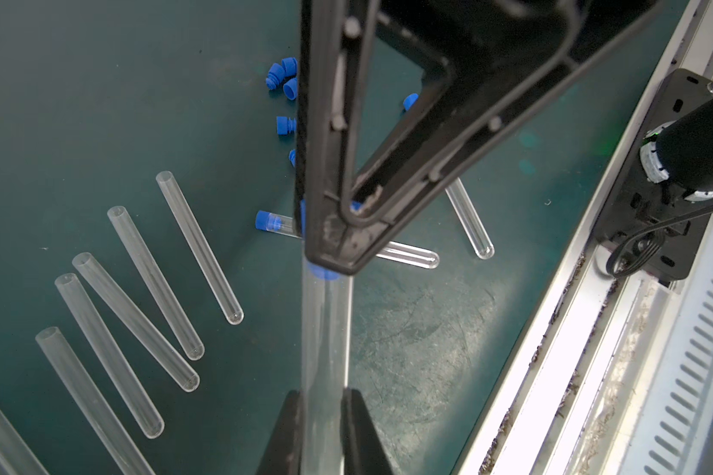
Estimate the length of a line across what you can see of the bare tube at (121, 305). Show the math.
Real span ~ 15.5 cm
Edges: (77, 255), (195, 388)
Span in the image = sqrt((195 - 77)**2 + (388 - 255)**2) = 178 px
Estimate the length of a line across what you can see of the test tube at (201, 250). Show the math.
Real span ~ 15.6 cm
Edges: (161, 172), (239, 323)
Span in the image = sqrt((239 - 161)**2 + (323 - 172)**2) = 170 px
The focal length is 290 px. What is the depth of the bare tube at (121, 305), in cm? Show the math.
Depth = focal length * real span / span in the image = 290 * 15.5 / 178 = 25.3 cm
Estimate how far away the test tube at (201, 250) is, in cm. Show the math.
Depth = focal length * real span / span in the image = 290 * 15.6 / 170 = 26.6 cm
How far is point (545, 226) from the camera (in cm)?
25.4
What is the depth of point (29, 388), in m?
0.228
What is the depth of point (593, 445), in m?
0.209
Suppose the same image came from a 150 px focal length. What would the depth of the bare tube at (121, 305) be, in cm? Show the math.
Depth = focal length * real span / span in the image = 150 * 15.5 / 178 = 13.1 cm
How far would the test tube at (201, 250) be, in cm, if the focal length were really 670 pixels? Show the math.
Depth = focal length * real span / span in the image = 670 * 15.6 / 170 = 61.5 cm
